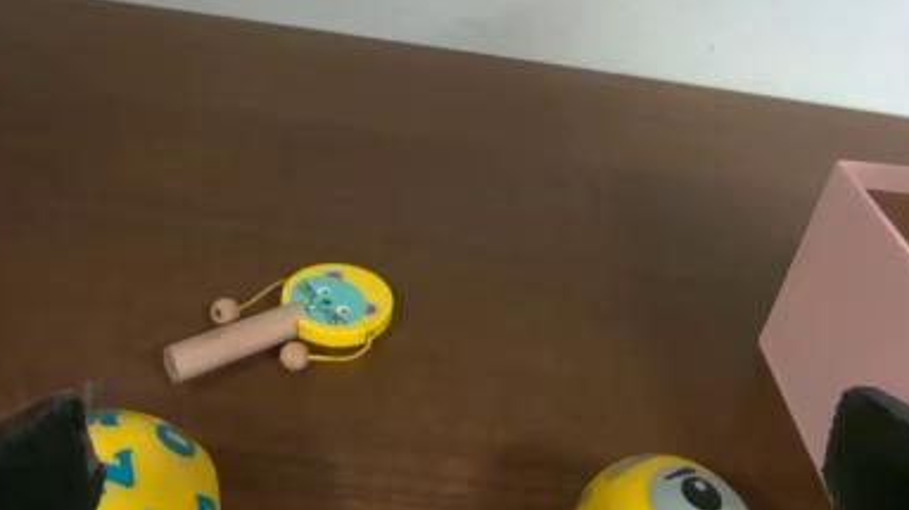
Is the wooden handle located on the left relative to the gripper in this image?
yep
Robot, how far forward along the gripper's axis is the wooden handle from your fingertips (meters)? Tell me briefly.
The wooden handle is 0.172 meters ahead.
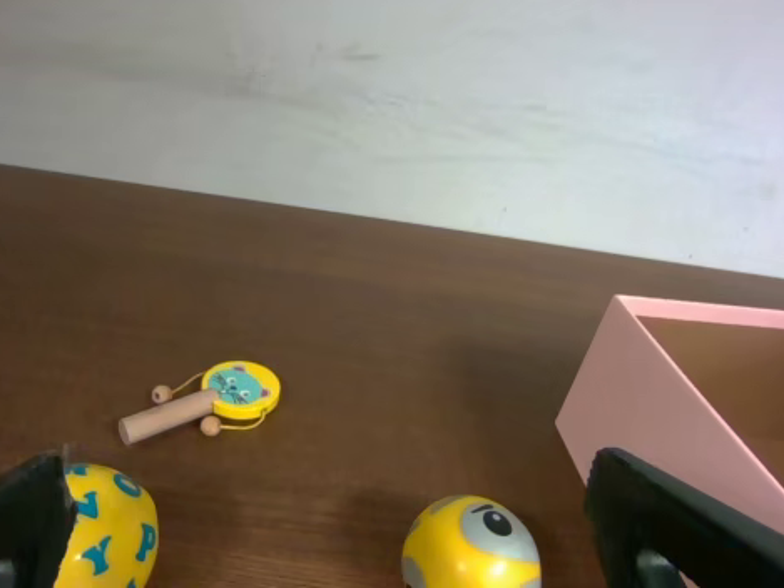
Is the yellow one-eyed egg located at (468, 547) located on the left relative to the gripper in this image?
nope
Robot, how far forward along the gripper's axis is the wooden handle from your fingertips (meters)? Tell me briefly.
The wooden handle is 0.170 meters ahead.
